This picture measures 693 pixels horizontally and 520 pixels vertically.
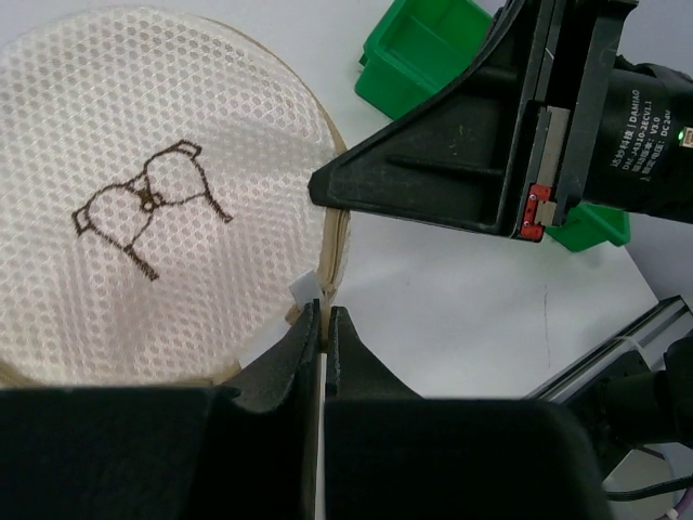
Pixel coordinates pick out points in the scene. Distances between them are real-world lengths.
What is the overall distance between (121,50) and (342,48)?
1.214 ft

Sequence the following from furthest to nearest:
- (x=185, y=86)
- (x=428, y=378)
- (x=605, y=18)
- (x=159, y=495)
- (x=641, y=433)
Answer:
1. (x=641, y=433)
2. (x=428, y=378)
3. (x=185, y=86)
4. (x=605, y=18)
5. (x=159, y=495)

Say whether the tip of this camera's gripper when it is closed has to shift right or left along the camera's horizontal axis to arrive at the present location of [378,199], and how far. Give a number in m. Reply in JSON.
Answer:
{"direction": "right", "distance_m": 0.020}

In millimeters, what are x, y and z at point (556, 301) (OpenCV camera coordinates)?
(237, 44, 473)

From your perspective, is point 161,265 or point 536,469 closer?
point 536,469

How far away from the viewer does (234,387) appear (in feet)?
0.25

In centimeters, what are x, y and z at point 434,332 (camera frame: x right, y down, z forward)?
(8.0, 6.2, 37.8)

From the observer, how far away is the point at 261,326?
161mm

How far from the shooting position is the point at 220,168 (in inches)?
6.88

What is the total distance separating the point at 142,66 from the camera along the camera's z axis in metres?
0.17

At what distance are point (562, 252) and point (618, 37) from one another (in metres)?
0.41

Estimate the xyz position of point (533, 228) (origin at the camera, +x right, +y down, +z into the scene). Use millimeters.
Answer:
(70, -13, 158)

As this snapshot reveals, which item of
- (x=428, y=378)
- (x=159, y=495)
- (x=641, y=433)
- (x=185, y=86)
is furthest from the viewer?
(x=641, y=433)

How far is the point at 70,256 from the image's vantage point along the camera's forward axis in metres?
0.16

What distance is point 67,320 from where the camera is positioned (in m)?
0.15

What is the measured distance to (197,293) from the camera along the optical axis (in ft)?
0.54

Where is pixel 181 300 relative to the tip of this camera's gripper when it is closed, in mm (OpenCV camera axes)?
(-56, -3, 12)

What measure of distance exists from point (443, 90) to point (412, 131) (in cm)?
2.0

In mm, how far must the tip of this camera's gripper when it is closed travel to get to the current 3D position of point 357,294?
209

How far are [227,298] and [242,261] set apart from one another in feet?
0.05

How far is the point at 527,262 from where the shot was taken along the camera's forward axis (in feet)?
1.57

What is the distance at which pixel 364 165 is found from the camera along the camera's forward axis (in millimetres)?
177

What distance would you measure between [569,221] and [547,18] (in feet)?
1.26

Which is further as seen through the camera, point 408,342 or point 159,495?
point 408,342

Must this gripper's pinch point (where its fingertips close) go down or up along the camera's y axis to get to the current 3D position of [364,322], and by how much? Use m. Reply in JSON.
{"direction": "down", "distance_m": 0.031}

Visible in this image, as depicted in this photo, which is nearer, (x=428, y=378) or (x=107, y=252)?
(x=107, y=252)

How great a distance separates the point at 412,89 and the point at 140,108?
32.0cm
